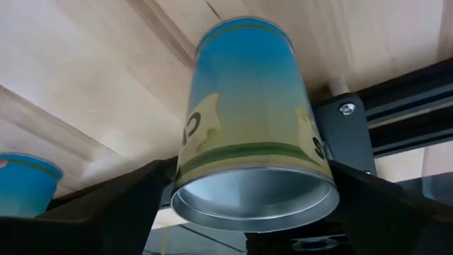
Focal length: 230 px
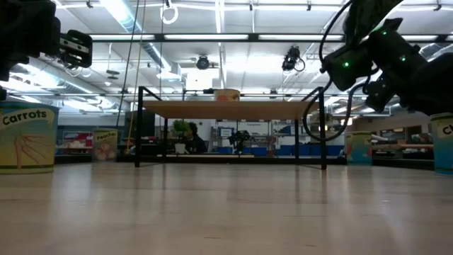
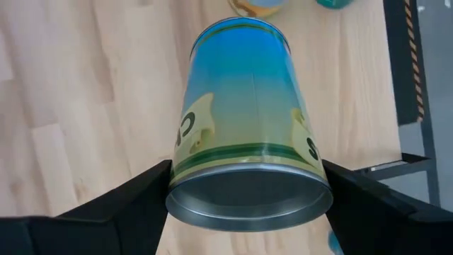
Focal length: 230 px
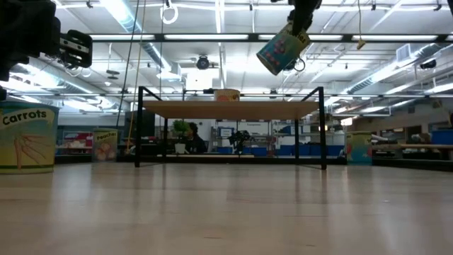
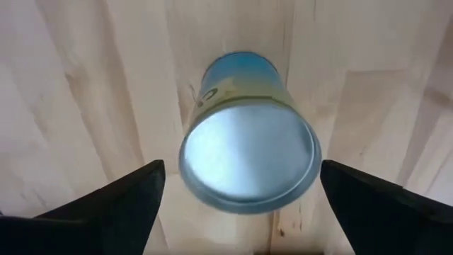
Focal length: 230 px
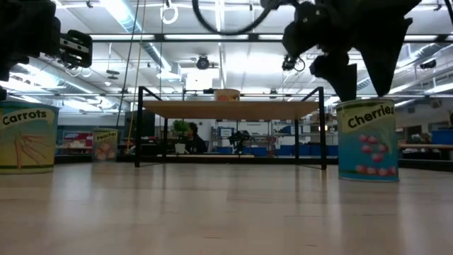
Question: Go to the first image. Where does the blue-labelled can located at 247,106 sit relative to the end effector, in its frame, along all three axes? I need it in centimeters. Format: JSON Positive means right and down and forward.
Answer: {"right_cm": -0.2, "down_cm": -3.1, "forward_cm": -0.6}

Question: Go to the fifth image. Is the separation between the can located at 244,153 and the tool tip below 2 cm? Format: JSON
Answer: {"result": true}

